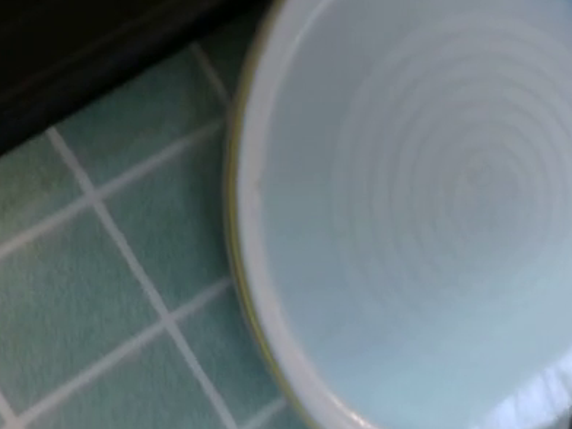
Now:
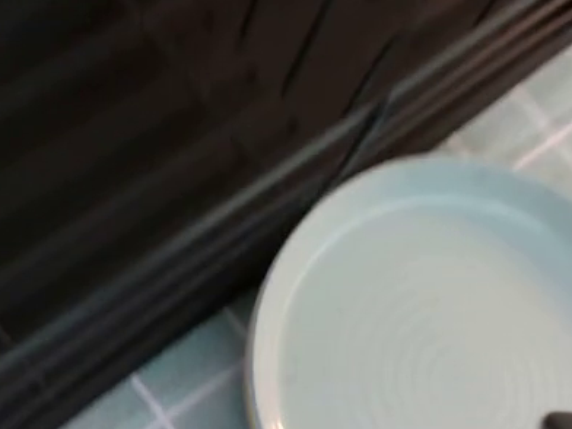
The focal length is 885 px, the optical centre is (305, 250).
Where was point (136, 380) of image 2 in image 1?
[56, 137]
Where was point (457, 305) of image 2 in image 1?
[502, 86]
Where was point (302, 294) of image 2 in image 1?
[313, 42]
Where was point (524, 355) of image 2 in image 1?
[566, 162]
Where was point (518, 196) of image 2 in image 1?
out of view
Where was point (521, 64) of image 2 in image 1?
out of view
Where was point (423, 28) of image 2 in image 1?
out of view
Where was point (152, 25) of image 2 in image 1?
out of view
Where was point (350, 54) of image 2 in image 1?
out of view
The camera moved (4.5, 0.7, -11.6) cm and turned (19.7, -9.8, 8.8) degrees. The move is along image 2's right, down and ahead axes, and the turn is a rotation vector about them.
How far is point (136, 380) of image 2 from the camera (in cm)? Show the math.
In image 1: (56, 137)
Lens distortion: small
Corrected for the turn = (56, 137) rotated by (-19.7, 9.8, -8.8) degrees = (220, 471)
Parallax in y = 471 - 380 = 91 px
Pixels from centre = 471 - 250 = 221 px
Depth = (focal length * move down - pixels from centre * move ahead) / parallax = (885 * 0.7 - 221 * (-11.6)) / 91 = (619.5 - (-2563.6)) / 91 = 3183.1 / 91 = 35.0 cm
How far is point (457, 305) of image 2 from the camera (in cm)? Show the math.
In image 1: (502, 86)
Lens distortion: small
Corrected for the turn = (502, 86) rotated by (-19.7, 9.8, -8.8) degrees = (661, 351)
Parallax in x = 661 - 457 = 204 px
Pixels from centre = 661 - 305 = 356 px
Depth = (focal length * move right - pixels from centre * move ahead) / parallax = (885 * 4.5 - 356 * (-11.6)) / 204 = (3982.5 - (-4129.6)) / 204 = 8112.1 / 204 = 39.8 cm
